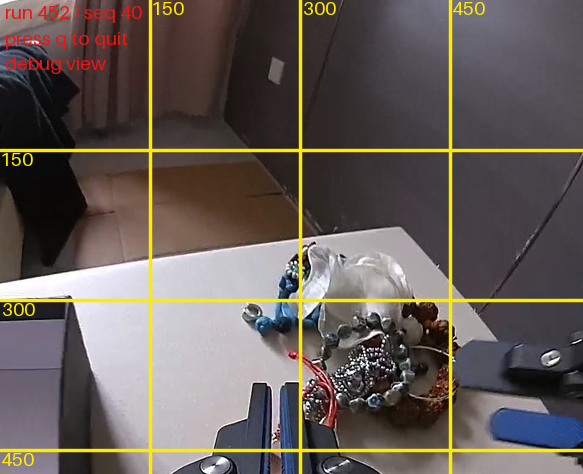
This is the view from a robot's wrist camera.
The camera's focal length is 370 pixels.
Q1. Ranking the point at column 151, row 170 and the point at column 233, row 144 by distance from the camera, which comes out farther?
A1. point at column 233, row 144

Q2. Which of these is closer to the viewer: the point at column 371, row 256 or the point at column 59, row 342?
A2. point at column 59, row 342

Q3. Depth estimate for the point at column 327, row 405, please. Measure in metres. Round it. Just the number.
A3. 0.18

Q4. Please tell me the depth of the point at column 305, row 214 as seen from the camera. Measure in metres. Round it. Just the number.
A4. 1.16

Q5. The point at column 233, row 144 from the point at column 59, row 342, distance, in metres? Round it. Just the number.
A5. 1.41

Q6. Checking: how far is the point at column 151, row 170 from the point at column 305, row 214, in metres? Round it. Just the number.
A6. 0.55

